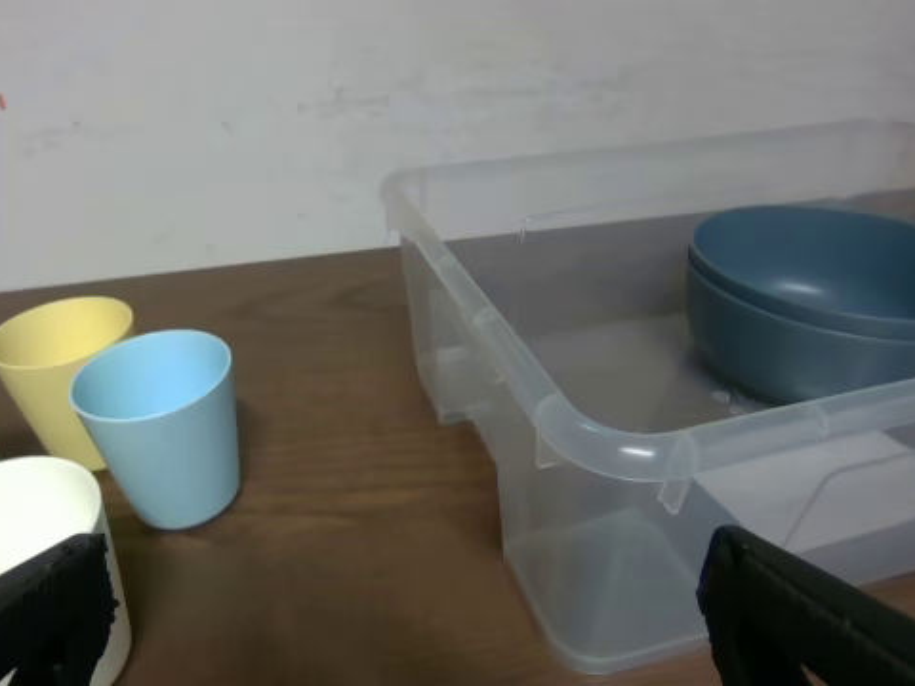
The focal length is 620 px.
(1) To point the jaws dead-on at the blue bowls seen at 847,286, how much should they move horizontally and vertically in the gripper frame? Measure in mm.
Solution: right: 304 millimeters / down: 74 millimeters
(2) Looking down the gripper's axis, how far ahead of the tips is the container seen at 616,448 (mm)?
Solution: 66 millimeters
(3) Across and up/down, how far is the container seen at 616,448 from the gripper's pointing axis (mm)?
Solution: right: 61 millimeters / down: 26 millimeters
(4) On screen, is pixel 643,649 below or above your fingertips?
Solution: below
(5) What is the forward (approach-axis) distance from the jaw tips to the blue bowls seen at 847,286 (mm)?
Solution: 316 millimeters
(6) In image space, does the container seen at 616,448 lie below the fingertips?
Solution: no
